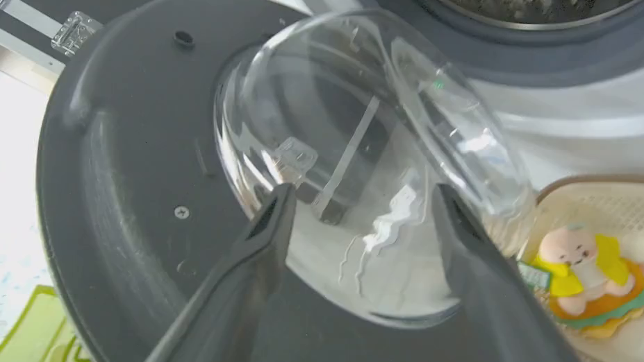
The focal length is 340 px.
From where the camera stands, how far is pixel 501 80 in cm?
39.1

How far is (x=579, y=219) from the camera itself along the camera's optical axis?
0.459 meters

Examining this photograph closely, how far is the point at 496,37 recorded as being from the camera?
1.259 ft

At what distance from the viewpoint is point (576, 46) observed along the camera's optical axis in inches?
12.92

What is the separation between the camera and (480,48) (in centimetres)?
40.0

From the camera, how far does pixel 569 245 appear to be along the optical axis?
439 mm

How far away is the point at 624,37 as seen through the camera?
0.284 m

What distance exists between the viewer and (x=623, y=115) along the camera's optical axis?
33.8 centimetres

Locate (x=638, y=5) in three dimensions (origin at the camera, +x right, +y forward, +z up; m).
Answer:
(0.280, 0.265, 0.157)

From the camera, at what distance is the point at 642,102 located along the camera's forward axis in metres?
0.318
